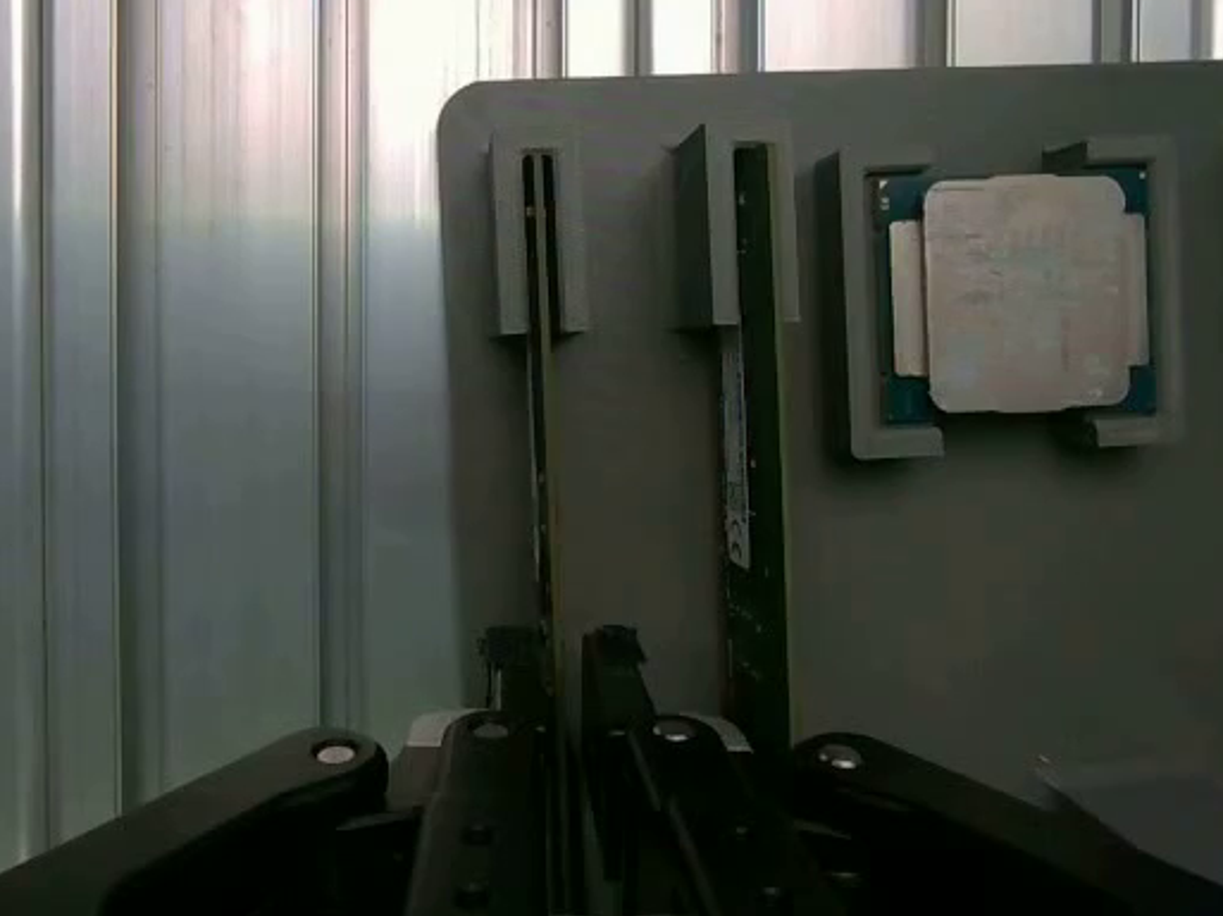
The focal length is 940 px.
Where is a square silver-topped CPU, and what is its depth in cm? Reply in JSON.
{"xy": [1026, 294], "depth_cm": 17.0}
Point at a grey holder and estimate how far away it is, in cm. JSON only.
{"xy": [632, 497], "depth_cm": 18.1}
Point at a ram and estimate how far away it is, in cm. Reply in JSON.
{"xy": [542, 425], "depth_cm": 16.8}
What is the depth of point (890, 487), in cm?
18.3
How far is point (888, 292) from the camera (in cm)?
17.2
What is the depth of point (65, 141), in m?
0.184
